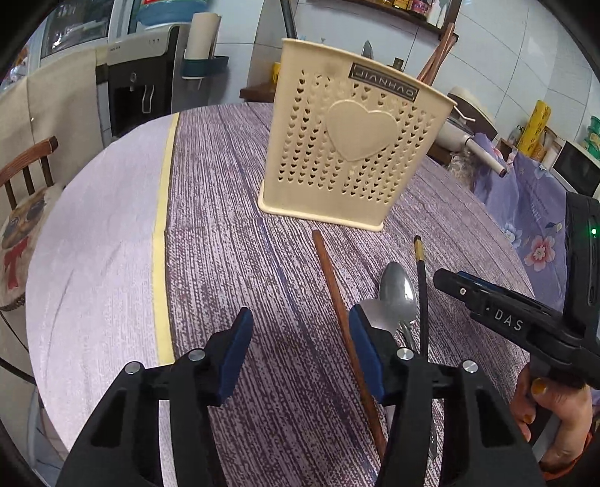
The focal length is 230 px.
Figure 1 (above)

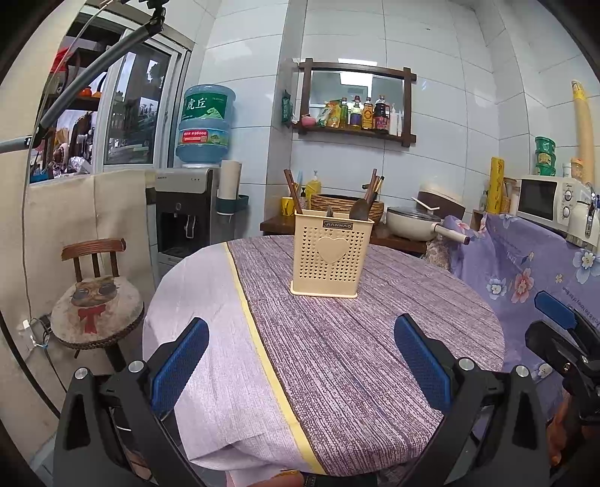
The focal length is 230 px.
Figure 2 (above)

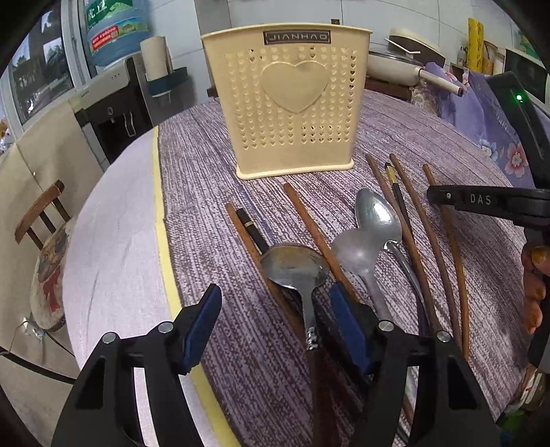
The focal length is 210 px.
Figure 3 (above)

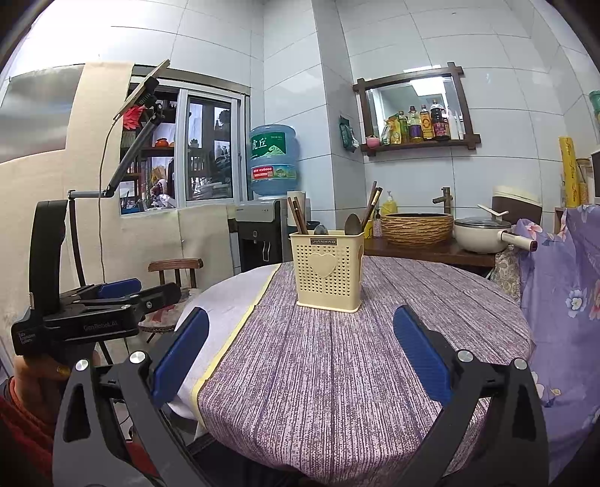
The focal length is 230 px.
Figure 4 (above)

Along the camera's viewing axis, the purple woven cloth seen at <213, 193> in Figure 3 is 21.2 cm out.
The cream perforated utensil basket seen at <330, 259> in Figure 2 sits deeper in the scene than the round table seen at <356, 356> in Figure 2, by 13.4 cm.
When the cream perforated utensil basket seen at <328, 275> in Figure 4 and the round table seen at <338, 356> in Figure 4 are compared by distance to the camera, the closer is the round table.
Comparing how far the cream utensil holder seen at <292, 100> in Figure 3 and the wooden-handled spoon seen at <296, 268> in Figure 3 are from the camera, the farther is the cream utensil holder.
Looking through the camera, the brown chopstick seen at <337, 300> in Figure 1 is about 16.6 cm away.
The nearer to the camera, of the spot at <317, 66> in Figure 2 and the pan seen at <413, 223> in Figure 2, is the pan seen at <413, 223> in Figure 2.
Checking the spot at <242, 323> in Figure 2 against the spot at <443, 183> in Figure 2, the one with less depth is the spot at <242, 323> in Figure 2.
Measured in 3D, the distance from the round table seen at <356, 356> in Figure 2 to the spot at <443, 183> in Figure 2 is 141.8 cm.
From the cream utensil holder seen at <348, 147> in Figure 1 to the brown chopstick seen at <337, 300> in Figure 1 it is 11.7 cm.
